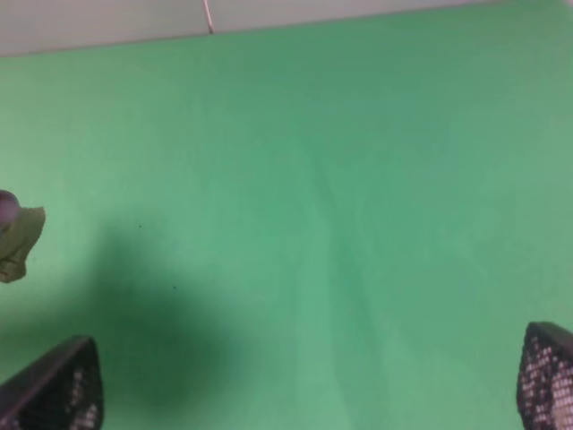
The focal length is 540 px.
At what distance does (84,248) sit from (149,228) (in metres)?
0.055

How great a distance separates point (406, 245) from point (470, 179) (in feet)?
0.304

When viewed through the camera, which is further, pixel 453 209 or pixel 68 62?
pixel 68 62

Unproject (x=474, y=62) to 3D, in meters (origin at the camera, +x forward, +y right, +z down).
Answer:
(0.575, 0.200, -0.165)

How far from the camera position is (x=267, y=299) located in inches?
15.92

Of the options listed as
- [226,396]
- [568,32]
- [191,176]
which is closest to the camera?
[226,396]

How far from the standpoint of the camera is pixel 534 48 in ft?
1.905

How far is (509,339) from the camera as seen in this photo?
1.198 feet

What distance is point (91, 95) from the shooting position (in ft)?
1.971

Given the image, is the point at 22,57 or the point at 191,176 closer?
the point at 191,176

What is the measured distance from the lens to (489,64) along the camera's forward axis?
0.569 m

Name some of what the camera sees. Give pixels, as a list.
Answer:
- olive-green scrap (19, 241)

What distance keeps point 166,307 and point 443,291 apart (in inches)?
8.09

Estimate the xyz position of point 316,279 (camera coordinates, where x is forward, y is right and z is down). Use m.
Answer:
(0.411, 0.024, 0.047)

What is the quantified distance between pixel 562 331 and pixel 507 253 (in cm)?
32.2

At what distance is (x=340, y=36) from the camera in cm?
63.3

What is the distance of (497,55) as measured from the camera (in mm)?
578

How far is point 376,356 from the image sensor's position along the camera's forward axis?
366 mm
